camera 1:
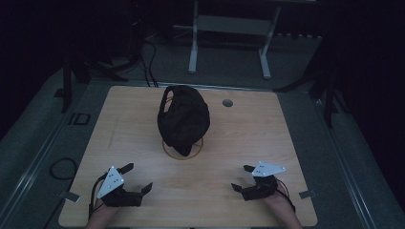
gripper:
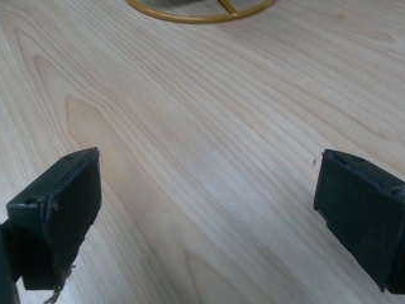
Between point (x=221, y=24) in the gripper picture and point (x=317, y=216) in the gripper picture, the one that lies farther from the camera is point (x=221, y=24) in the gripper picture.
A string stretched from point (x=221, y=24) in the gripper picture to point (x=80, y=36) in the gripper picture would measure 116 mm.
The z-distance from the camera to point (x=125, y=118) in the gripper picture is 167 mm.
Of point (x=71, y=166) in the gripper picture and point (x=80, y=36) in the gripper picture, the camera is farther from point (x=80, y=36) in the gripper picture.
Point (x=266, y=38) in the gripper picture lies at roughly 220 mm from the camera.
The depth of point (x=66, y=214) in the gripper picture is 69 mm.
